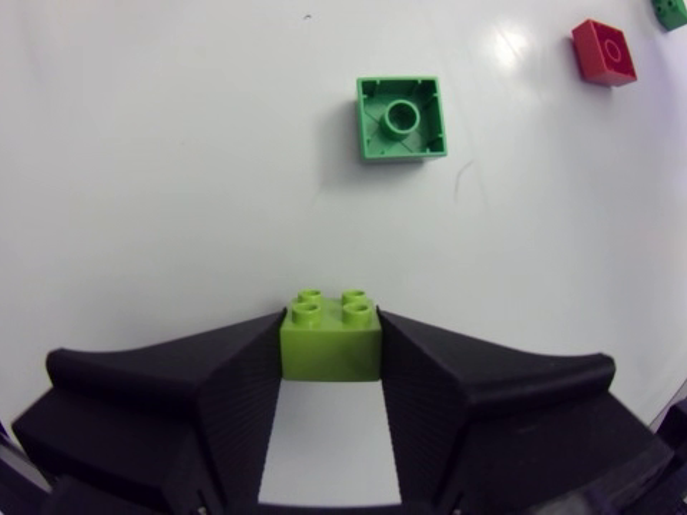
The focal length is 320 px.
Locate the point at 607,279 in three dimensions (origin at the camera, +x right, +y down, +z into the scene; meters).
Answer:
(0.172, 0.018, 0.160)

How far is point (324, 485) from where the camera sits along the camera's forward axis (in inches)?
6.69

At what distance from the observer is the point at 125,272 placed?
0.503 feet

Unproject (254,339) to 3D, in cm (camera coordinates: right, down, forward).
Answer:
(-2.0, 1.9, 7.0)

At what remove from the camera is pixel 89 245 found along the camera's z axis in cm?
15.0

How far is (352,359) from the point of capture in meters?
0.100

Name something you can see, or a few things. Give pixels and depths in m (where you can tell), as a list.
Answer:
- lime-green duplo brick (332, 351): 0.099 m
- green brick (402, 118)
- red brick (604, 52)

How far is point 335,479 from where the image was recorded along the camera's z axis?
0.169m

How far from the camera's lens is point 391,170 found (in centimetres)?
14.7

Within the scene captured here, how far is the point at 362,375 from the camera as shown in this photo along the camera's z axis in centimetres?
10.1

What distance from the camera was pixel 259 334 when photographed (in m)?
0.075

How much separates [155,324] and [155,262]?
0.036m
